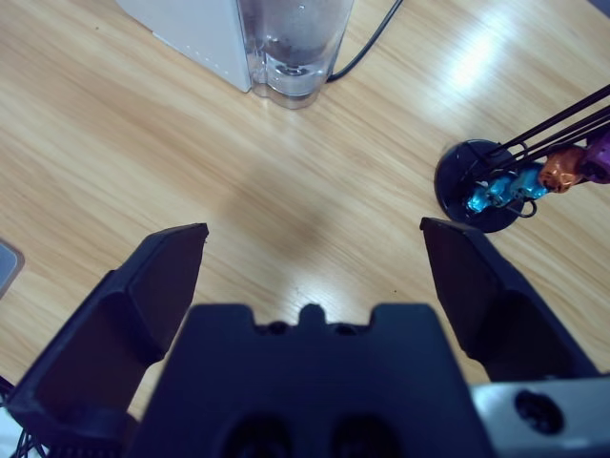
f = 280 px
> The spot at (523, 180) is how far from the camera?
0.236 meters
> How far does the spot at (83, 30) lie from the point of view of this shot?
0.303 meters
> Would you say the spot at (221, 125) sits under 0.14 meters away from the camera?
no
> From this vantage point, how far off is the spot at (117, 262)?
0.283 meters
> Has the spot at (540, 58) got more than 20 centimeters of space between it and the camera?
yes
